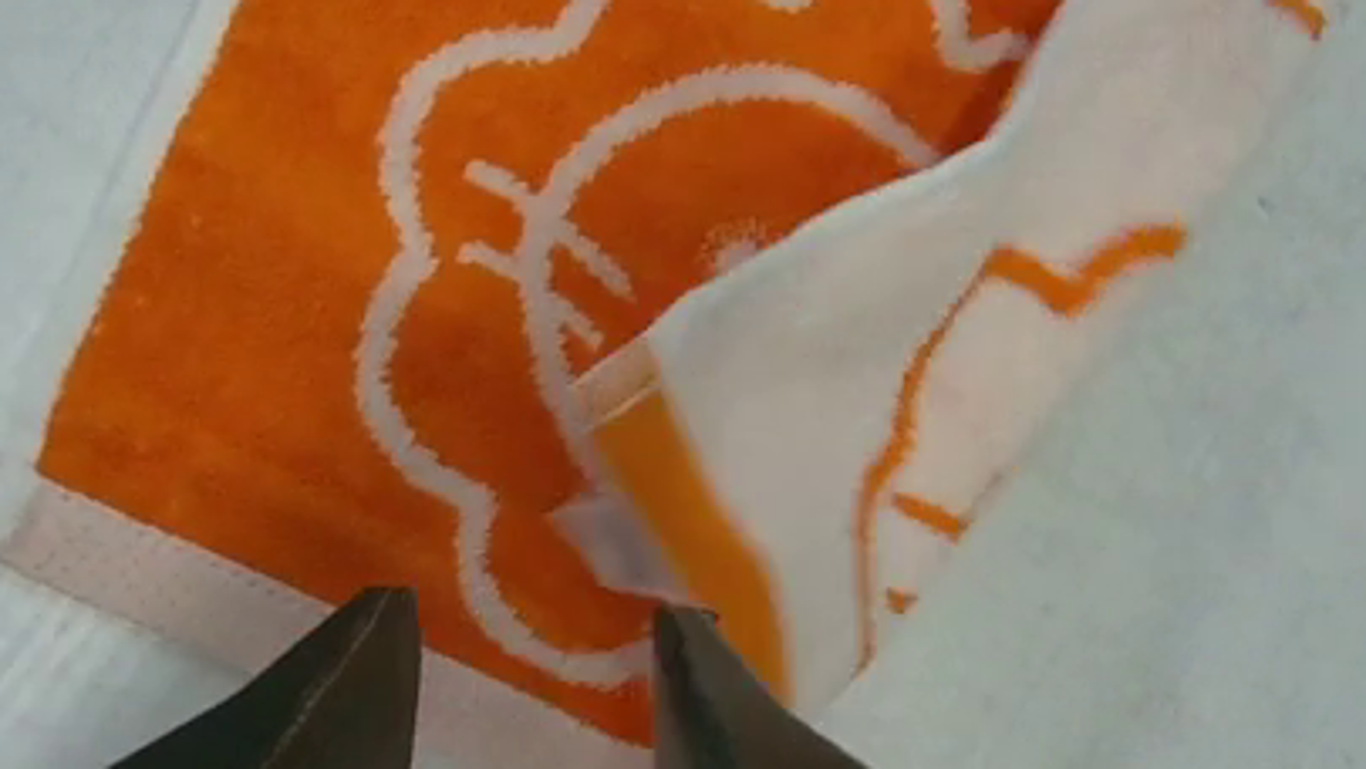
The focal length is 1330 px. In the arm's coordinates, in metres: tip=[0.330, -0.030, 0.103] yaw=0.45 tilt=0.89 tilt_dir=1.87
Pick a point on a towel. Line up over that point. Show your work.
Towel: at (470, 298)
Spot straight below the gripper: (459, 570)
Gap right in the picture ~ 0.001 m
Gap up in the picture ~ 0.048 m
Picture right, in the arm's axes = (cos(yaw), sin(yaw)) = (cos(0.45), sin(0.45)) = (0.900, 0.435)
Picture up, in the arm's axes = (-sin(yaw), cos(yaw)) = (-0.435, 0.900)
Move = gap right * picture right + gap up * picture up = 0.001 * (0.900, 0.435) + 0.048 * (-0.435, 0.900) = (-0.020, 0.044) m
Target = tip + move = (0.330, -0.030) + (-0.020, 0.044) = (0.310, 0.014) m
Distance to move = sqrt((-0.020)**2 + 0.044**2) = 0.048 m
Lined up to begin with (within 0.02 m)? 0.048 >= 0.02, so no
